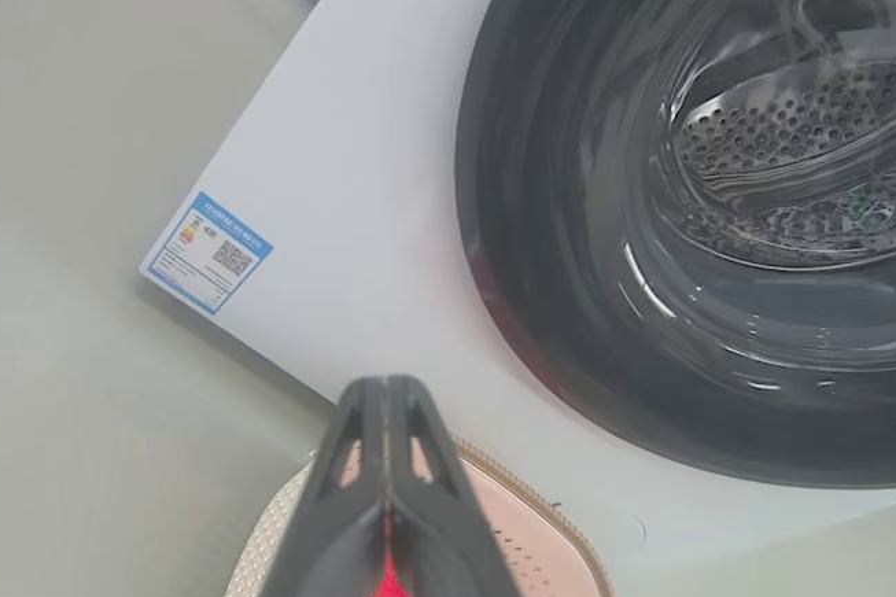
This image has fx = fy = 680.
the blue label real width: 7.0 centimeters.
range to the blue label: 54.4 centimeters.
